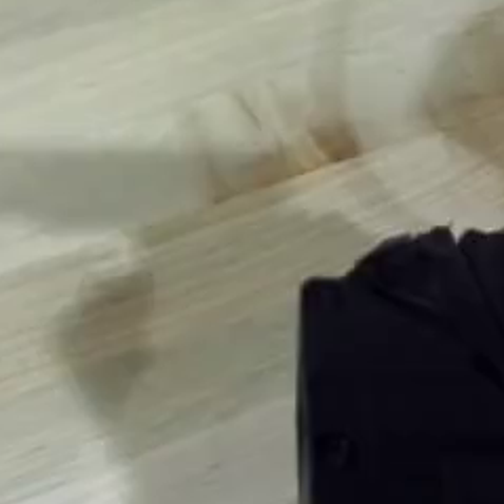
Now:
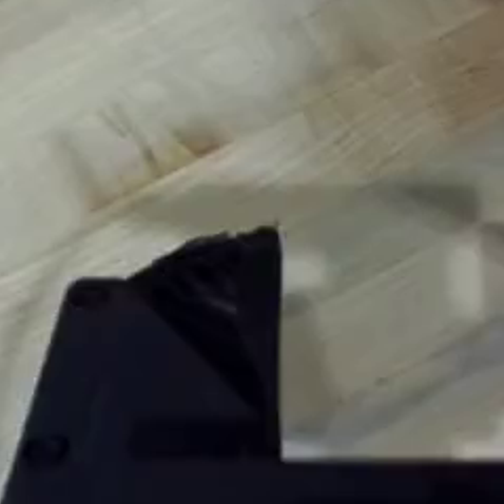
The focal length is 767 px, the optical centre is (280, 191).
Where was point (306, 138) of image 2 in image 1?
[442, 161]
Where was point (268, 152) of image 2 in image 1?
[403, 170]
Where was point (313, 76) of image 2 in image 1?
[457, 98]
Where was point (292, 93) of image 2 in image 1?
[435, 112]
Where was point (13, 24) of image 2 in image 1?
out of view
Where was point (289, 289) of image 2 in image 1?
hidden
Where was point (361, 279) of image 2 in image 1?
hidden
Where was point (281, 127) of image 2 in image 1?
[419, 145]
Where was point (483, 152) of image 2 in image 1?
out of view
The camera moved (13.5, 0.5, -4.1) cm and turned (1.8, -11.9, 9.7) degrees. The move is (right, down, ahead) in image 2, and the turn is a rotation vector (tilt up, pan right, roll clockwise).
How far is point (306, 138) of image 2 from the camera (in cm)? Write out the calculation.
Same point in image 1: (442, 161)
Lens distortion: small
Without the rotation = (442, 161) rotated by (-1.8, 11.9, -9.7) degrees = (612, 141)
Parallax in x = 612 - 306 = 306 px
Pixels from centre = 612 - 280 = 332 px
Depth = (focal length × move right - pixels from centre × move ahead) / parallax = (767 × 13.5 - 332 × (-4.1)) / 306 = (10354.5 - (-1361.2)) / 306 = 11715.7 / 306 = 38.3 cm
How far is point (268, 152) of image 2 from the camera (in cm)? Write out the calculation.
Same point in image 1: (403, 170)
Lens distortion: small
Without the rotation = (403, 170) rotated by (-1.8, 11.9, -9.7) degrees = (570, 158)
Parallax in x = 570 - 268 = 302 px
Pixels from centre = 570 - 280 = 290 px
Depth = (focal length × move right - pixels from centre × move ahead) / parallax = (767 × 13.5 - 290 × (-4.1)) / 302 = (10354.5 - (-1189)) / 302 = 11543.5 / 302 = 38.2 cm
